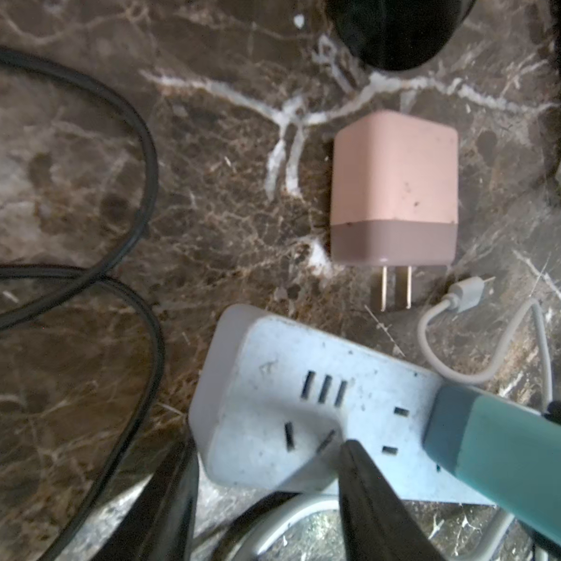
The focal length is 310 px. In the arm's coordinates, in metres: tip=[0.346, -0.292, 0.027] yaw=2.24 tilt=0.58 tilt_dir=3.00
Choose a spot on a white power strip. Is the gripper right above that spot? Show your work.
White power strip: pixel (295, 390)
Where the gripper would land: (264, 458)
Offset right in the picture ≈ 0.004 m
Offset up in the picture ≈ 0.023 m
Picture right, in the arm's axes = (cos(yaw), sin(yaw)) = (cos(2.24), sin(2.24)) = (-0.620, 0.784)
Picture up, in the arm's axes = (-sin(yaw), cos(yaw)) = (-0.784, -0.620)
Move = offset right * picture right + offset up * picture up = 0.004 * (-0.620, 0.784) + 0.023 * (-0.784, -0.620) = (-0.021, -0.011) m
Target = tip + move = (0.346, -0.292) + (-0.021, -0.011) = (0.325, -0.303) m
Distance to move = sqrt((-0.021)^2 + (-0.011)^2) = 0.024 m
Lined up (within 0.02 m)? 0.024 >= 0.02, so no
